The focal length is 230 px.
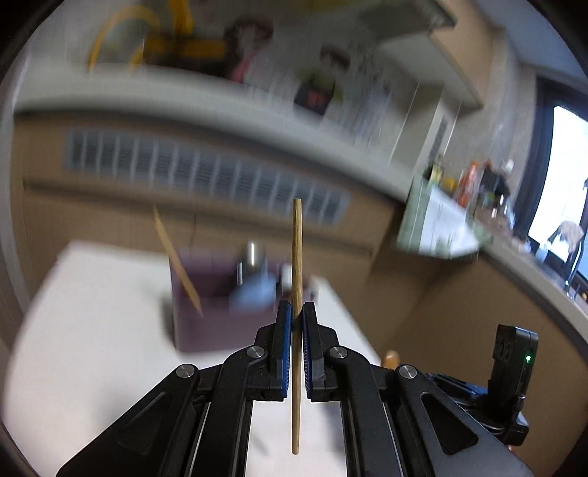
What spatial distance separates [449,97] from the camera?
2.623ft

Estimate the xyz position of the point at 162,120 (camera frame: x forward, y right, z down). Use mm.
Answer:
(276, -213, -206)

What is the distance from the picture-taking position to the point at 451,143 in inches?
36.48

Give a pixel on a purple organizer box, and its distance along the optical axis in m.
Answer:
(221, 323), 0.234 m

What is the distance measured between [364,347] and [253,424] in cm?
26.7

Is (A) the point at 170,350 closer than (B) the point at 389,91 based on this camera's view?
Yes

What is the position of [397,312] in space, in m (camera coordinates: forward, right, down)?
(0.800, 0.403, 0.253)

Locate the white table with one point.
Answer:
(92, 312)

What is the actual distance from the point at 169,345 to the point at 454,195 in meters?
1.140

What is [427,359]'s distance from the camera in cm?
71.2

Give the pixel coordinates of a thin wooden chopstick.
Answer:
(297,257)

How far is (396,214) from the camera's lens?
0.546m

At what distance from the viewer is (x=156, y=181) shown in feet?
1.050

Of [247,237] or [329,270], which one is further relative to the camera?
[329,270]

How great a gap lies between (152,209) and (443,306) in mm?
954

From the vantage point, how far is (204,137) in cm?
31.8

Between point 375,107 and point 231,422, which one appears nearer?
point 231,422

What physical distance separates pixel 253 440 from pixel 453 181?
1175mm

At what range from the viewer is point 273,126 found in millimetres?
325

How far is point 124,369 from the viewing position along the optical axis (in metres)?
0.184
